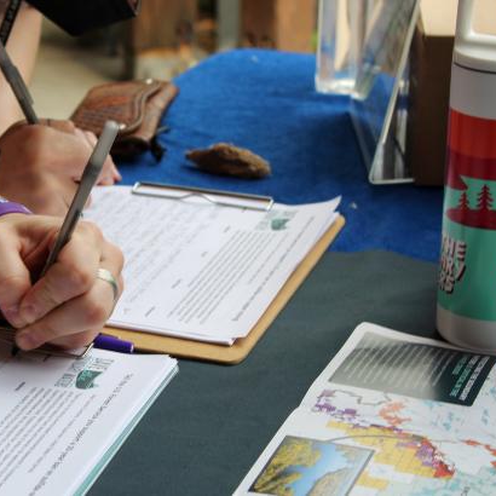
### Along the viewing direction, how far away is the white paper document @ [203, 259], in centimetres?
117.4 cm

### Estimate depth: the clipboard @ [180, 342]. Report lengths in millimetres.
1068 mm

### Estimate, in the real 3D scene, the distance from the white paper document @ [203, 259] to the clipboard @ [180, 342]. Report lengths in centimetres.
12.2 cm

